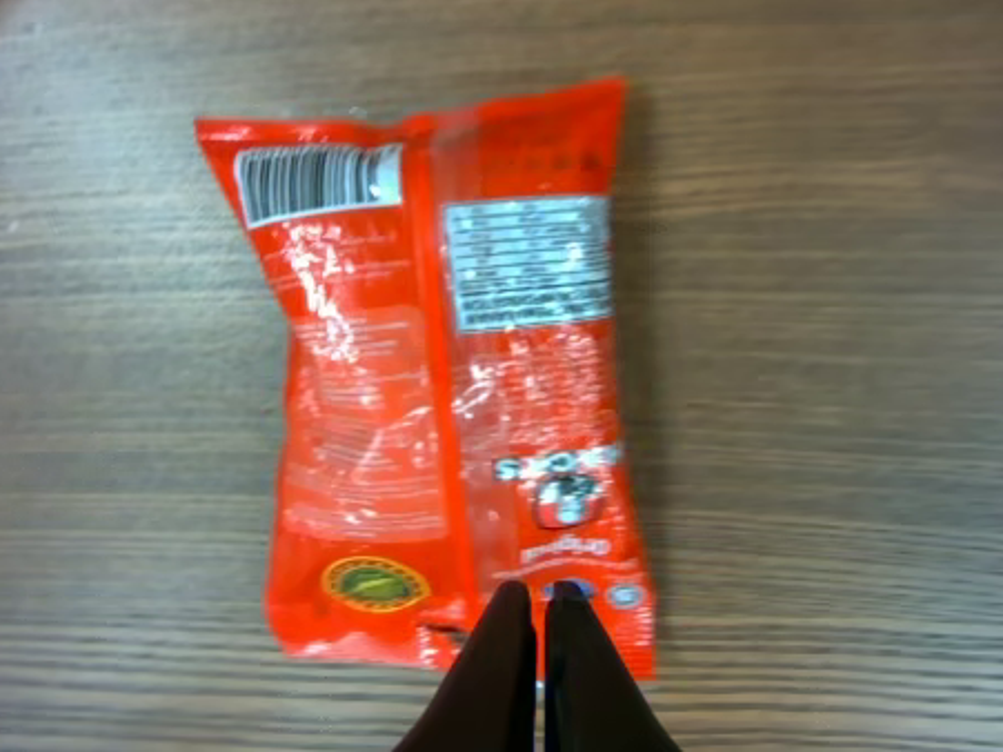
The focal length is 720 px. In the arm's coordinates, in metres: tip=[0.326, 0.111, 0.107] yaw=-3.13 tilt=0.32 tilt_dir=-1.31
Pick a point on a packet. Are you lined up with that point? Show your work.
Packet: at (423, 221)
Going straight down, the gripper lands at: (568, 446)
Gap right in the image ≈ -0.034 m
Gap up in the image ≈ 0.056 m
Image right, in the arm's axes = (cos(yaw), sin(yaw)) = (cos(-3.13), sin(-3.13)) = (-1.000, -0.012)
Image up, in the arm's axes = (-sin(yaw), cos(yaw)) = (0.012, -1.000)
Move = gap right × image right + gap up × image up = -0.034 × (-1.000, -0.012) + 0.056 × (0.012, -1.000) = (0.035, -0.056) m
New position = tip + move = (0.326, 0.111) + (0.035, -0.056) = (0.361, 0.055) m
Distance to move = √(0.035² + (-0.056)²) = 0.066 m
Lined up (within 0.02 m)? 0.066 ≥ 0.02, so no
